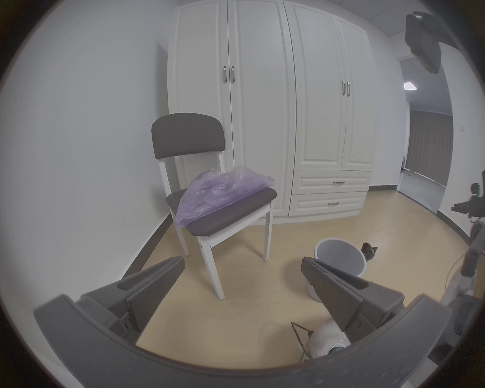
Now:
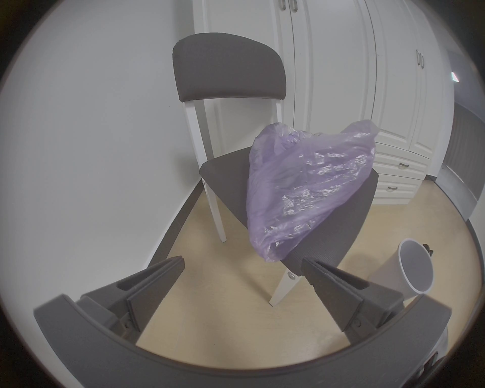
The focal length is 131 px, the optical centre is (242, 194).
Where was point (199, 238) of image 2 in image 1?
[168, 254]
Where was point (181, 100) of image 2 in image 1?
[156, 158]
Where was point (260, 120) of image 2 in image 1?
[211, 165]
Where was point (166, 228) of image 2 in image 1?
[143, 244]
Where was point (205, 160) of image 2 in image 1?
[170, 193]
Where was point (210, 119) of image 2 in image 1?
[178, 164]
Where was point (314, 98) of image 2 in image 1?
[247, 146]
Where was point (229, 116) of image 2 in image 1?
[190, 162]
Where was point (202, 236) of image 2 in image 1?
[171, 252]
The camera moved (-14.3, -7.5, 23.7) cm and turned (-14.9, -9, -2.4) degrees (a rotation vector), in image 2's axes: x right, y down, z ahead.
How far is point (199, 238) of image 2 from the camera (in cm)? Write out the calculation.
Same point in image 1: (168, 254)
Lens distortion: too large to triangulate
Depth ≈ 67.1 cm
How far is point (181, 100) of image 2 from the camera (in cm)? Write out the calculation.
Same point in image 1: (156, 158)
Lens distortion: too large to triangulate
Depth ≈ 26.6 cm
